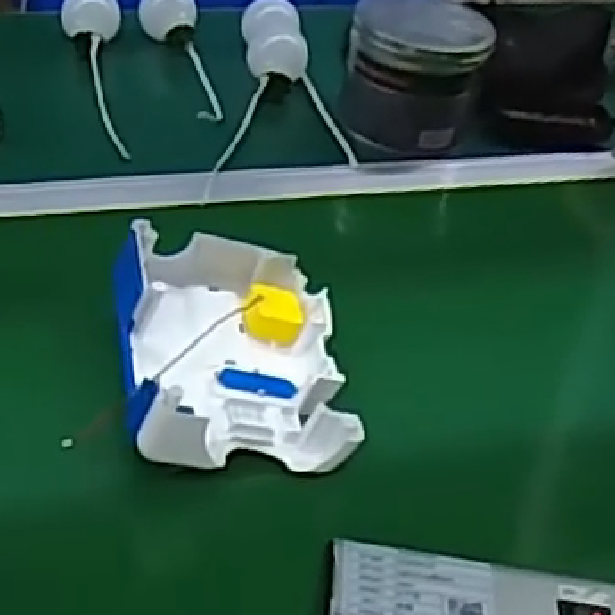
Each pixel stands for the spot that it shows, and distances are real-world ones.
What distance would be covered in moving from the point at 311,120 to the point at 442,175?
141 millimetres

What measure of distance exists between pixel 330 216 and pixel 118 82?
274mm

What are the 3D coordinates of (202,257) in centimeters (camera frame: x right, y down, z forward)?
(-7.5, -3.6, 75.2)

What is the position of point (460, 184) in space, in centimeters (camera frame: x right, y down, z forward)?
(14.1, -11.4, 97.7)

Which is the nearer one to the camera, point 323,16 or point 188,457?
point 188,457

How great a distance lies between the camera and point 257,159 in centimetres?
102.2

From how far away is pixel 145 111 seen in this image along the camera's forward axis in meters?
1.09

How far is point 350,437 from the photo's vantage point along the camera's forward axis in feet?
2.16

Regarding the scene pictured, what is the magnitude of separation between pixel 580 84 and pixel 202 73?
38.6 cm

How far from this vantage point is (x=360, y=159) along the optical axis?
0.96 m

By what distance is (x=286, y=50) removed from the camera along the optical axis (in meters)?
1.01

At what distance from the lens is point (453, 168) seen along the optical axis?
3.180ft

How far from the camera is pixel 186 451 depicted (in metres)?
0.62

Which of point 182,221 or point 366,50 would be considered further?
point 182,221

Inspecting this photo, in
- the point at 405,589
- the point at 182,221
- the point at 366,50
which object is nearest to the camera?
the point at 405,589

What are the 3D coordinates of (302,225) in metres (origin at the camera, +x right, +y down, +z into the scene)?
(-0.005, -0.081, 1.042)

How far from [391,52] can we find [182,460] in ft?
1.52

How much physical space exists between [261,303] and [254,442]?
11.5cm

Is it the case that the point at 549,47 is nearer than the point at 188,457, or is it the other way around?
the point at 188,457

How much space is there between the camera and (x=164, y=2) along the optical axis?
1.06 metres

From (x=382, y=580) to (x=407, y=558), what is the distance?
15 millimetres

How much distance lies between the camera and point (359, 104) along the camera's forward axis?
1.00 m

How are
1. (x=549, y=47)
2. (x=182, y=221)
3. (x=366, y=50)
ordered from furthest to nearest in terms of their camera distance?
(x=549, y=47)
(x=182, y=221)
(x=366, y=50)
